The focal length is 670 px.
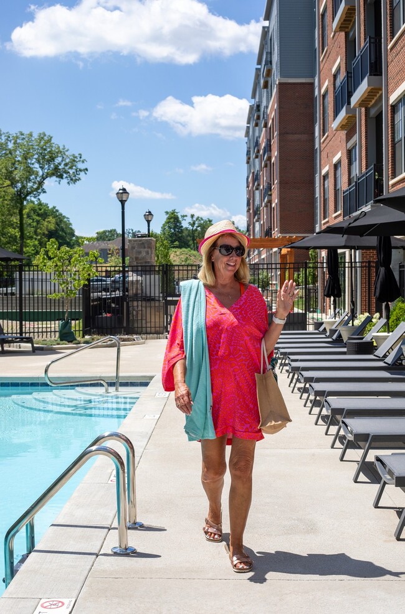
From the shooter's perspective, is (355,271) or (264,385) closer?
(264,385)

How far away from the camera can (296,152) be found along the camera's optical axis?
43.2 meters

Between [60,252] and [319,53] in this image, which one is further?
[319,53]

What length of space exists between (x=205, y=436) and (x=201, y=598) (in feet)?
2.92

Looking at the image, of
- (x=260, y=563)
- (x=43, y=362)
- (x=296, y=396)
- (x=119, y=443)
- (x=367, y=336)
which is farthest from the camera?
(x=43, y=362)

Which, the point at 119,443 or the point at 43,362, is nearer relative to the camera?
the point at 119,443

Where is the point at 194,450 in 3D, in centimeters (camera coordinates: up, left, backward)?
(-146, 8, -682)

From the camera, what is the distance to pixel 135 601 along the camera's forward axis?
133 inches

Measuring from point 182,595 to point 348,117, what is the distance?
2185cm

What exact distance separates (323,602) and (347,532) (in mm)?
1095

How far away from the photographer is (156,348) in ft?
60.4

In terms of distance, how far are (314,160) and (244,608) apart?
41890mm

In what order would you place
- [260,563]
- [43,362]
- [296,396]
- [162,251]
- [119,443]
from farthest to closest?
1. [162,251]
2. [43,362]
3. [296,396]
4. [119,443]
5. [260,563]

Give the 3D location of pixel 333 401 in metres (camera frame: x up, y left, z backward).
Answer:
(-0.97, -1.35, -6.87)

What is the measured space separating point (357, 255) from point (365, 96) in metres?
5.77

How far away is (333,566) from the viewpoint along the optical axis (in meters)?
3.85

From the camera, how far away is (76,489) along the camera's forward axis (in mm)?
5406

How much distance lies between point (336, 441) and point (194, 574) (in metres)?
3.65

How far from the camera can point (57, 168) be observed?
52344mm

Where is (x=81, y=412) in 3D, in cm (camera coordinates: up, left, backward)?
(-168, 192, -1065)

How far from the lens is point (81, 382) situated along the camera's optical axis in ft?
39.3

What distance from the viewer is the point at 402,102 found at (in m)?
17.7

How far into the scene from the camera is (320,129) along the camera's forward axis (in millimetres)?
30172
